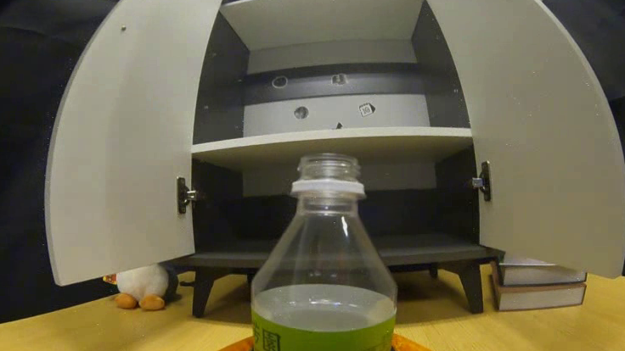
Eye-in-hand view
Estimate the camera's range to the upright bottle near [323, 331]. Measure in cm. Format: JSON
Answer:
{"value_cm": 7.5}
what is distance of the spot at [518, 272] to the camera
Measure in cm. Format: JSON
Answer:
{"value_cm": 31.2}
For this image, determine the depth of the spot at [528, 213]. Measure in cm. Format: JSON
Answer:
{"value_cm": 22.1}
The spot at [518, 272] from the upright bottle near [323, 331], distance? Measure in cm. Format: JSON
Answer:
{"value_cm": 41.4}
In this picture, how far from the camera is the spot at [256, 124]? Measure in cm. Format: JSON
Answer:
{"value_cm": 68.2}
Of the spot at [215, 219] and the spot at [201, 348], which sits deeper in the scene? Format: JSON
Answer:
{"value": "spot at [215, 219]"}
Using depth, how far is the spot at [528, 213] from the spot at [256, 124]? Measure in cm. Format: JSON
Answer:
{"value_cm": 62.3}
